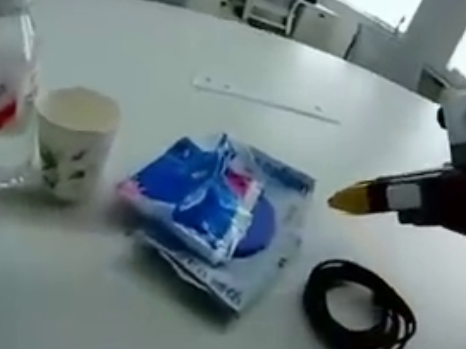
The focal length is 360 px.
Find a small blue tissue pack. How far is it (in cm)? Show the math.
Location: (220, 205)
Edge pixels: (159, 156), (288, 262)
Span in pixels = sqrt((288 - 159)^2 + (262 - 156)^2) = 167 px
Physical span ≈ 16.0 cm
Distance from the camera = focal length * physical span / span in pixels = 360 * 16.0 / 167 = 34.5 cm
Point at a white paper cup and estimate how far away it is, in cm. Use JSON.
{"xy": [79, 117], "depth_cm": 27.8}
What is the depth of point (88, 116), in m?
0.28
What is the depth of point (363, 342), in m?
0.27
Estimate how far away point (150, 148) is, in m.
0.39
